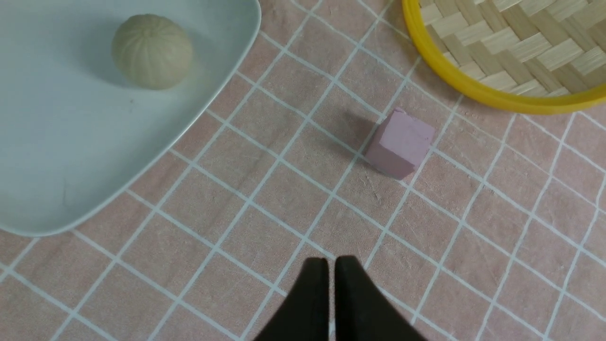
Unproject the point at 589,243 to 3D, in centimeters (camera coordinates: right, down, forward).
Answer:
(22.4, 5.2, 34.9)

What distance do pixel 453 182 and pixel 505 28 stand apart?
0.150 metres

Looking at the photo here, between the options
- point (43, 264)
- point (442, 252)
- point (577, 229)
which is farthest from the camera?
point (577, 229)

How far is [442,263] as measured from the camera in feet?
1.051

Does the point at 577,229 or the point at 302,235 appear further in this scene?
the point at 577,229

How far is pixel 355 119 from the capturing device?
1.117 ft

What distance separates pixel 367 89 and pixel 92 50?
20.8 centimetres

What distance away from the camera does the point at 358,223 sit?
0.317m

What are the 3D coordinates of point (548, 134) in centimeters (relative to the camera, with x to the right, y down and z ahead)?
(20.4, -3.8, 37.2)

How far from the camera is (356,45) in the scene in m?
0.359

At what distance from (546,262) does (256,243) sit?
8.87 inches

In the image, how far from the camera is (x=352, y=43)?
1.178 feet

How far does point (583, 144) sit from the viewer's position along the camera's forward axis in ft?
1.234

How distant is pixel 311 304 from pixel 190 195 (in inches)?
8.96

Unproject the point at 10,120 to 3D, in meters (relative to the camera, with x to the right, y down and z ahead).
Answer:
(-0.200, -0.039, 0.286)

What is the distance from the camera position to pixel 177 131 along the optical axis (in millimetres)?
294

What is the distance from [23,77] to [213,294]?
19.7 centimetres

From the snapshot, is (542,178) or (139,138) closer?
(139,138)

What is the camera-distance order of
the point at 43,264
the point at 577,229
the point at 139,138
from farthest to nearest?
the point at 577,229
the point at 139,138
the point at 43,264

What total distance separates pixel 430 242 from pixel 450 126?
0.327 feet

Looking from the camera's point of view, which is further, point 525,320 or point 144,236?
point 525,320

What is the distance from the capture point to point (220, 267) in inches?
11.39

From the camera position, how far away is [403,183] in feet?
1.091
